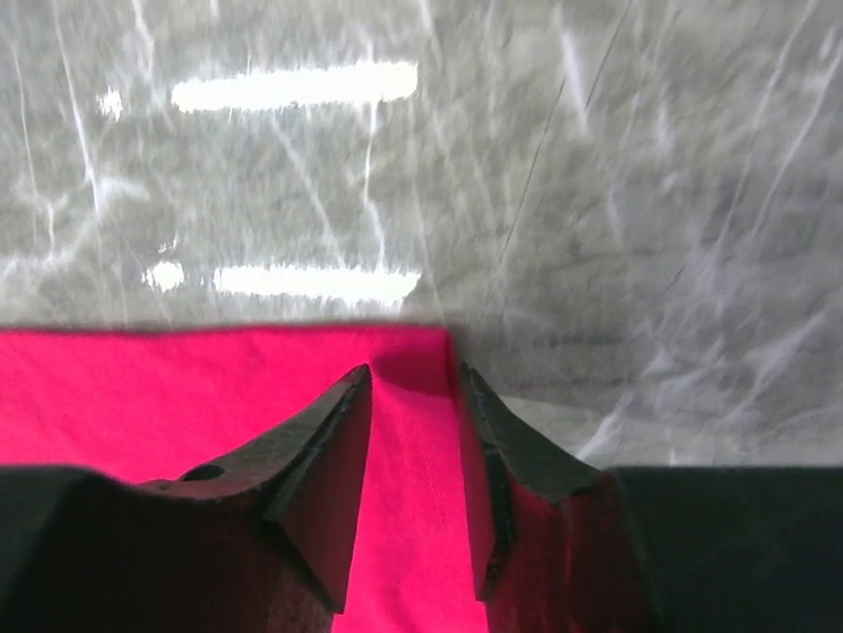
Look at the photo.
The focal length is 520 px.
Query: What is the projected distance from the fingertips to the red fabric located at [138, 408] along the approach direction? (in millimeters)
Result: 17 mm
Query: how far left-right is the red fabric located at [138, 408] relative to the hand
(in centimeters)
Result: left: 10.9 cm
